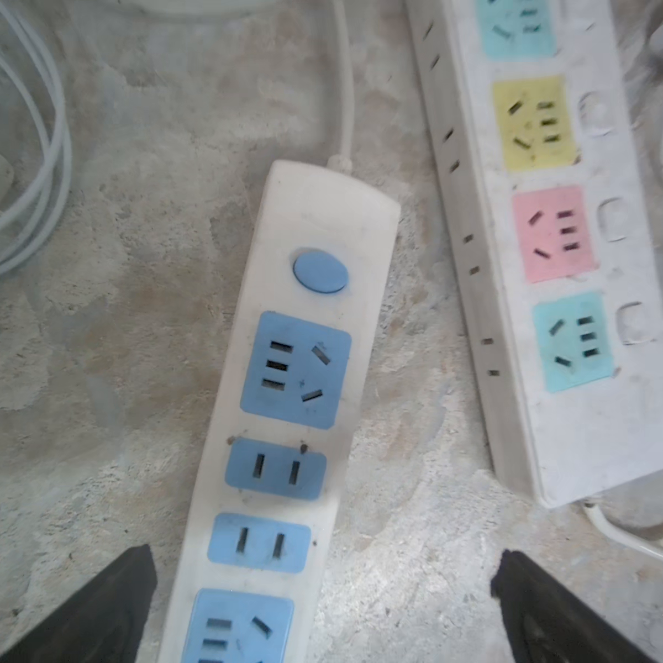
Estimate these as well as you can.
<question>For someone standing behind the camera and facing the same way, is the small white power strip seen at (302,241) to their left or right of the long strip seen at (555,437)?</question>
<answer>left</answer>
<question>Does dragging the long strip seen at (555,437) leftward take it away from the middle of the image?</question>
<answer>no</answer>
